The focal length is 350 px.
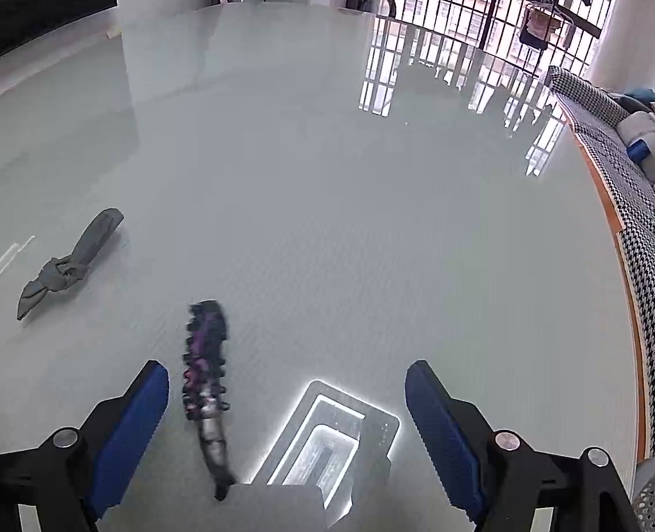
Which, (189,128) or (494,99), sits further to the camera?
(494,99)

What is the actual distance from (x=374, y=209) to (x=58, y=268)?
0.593ft

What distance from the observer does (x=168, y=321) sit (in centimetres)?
14.6

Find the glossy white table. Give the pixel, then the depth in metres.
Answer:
[342,177], 0.231 metres

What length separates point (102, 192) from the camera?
195 millimetres

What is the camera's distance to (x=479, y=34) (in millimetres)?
2770

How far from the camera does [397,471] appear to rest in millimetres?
120

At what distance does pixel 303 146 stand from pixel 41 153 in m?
0.232

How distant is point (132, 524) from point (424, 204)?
0.235m

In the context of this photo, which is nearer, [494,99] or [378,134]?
[378,134]

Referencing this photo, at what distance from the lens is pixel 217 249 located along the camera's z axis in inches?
6.96

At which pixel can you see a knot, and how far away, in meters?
(67, 268), 0.136 meters

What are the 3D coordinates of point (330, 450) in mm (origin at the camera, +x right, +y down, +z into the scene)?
(3, 71, 123)

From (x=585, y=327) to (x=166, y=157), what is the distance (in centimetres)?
30.9

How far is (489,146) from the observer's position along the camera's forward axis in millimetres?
307

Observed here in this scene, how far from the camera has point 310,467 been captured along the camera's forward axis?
11.7 centimetres

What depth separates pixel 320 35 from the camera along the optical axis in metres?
0.500

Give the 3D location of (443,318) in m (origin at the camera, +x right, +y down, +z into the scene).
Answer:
(0.059, 0.026, 0.170)

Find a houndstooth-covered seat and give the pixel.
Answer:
(652, 234)

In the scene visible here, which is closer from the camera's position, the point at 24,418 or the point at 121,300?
the point at 24,418
